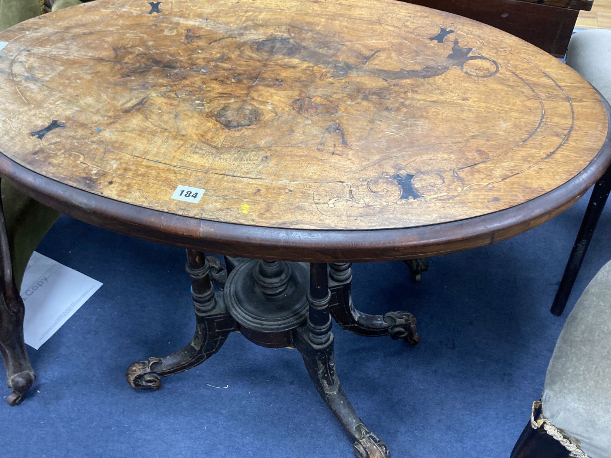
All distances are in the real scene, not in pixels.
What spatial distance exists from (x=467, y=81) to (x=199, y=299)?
80 cm

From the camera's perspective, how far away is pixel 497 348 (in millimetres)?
1702

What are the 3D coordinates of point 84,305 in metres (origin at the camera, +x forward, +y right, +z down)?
(1.79, -0.69, 0.24)

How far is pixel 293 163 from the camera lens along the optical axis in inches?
37.5

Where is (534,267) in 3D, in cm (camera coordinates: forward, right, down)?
(195, 77, 13)

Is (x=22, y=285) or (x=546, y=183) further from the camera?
(x=22, y=285)

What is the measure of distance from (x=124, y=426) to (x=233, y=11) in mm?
1110

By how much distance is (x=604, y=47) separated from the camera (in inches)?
68.4

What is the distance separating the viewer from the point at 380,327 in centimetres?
165

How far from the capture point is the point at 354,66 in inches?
49.2

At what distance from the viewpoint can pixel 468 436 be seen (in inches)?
58.8

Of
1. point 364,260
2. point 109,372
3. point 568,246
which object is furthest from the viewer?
point 568,246

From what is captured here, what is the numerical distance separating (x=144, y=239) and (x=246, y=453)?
797 mm

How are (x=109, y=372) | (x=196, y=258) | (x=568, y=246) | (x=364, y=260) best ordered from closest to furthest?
(x=364, y=260) < (x=196, y=258) < (x=109, y=372) < (x=568, y=246)

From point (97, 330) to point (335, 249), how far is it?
3.79 feet

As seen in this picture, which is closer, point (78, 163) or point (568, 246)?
point (78, 163)

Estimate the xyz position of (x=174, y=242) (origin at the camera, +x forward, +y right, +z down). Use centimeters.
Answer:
(85, -20, 2)

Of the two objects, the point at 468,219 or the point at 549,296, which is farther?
the point at 549,296

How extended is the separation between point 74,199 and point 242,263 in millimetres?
722

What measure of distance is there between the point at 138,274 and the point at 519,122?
131 cm

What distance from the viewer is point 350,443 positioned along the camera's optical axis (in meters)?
1.47

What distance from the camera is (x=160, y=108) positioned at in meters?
1.08

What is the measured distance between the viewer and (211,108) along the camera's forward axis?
3.56ft
